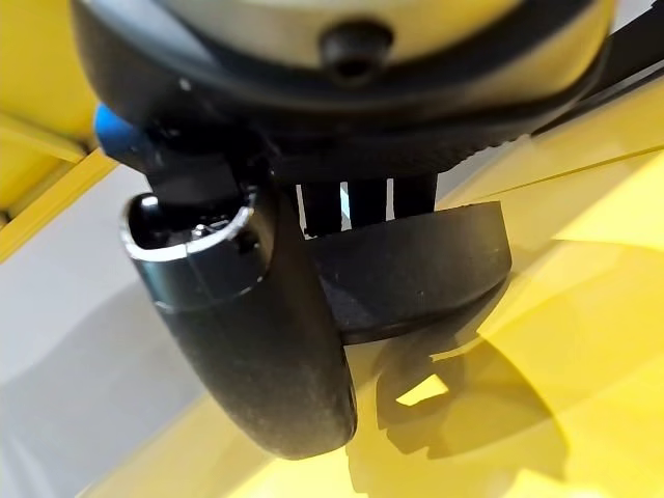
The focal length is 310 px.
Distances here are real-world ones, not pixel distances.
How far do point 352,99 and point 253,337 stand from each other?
0.148ft

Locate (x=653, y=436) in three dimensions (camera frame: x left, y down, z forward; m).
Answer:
(-0.066, 0.036, 0.062)

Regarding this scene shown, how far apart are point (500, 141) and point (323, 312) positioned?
0.164ft

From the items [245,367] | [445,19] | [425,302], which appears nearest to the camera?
[445,19]

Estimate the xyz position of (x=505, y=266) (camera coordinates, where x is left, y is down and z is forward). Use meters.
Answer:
(-0.062, 0.002, 0.111)

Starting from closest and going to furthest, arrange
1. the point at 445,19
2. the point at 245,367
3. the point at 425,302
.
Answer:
the point at 445,19 → the point at 245,367 → the point at 425,302

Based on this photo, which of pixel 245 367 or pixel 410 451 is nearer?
pixel 245 367

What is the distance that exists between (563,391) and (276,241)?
0.283 ft

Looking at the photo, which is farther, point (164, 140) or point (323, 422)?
point (323, 422)

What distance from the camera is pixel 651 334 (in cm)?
7.9

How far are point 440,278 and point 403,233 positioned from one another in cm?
1.7

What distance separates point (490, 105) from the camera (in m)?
0.052

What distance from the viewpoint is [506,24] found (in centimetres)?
4.3

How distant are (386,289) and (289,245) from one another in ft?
0.115

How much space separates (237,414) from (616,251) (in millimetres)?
133

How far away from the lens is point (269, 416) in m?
0.071

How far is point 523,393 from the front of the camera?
9.1 centimetres

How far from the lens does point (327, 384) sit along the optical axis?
0.072 meters

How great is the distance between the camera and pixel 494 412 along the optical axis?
0.092 meters

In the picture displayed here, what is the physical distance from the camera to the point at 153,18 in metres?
0.040

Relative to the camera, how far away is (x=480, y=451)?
3.36 inches

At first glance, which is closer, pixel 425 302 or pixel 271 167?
pixel 271 167

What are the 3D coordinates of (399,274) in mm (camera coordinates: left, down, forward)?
(-19, 4, 85)
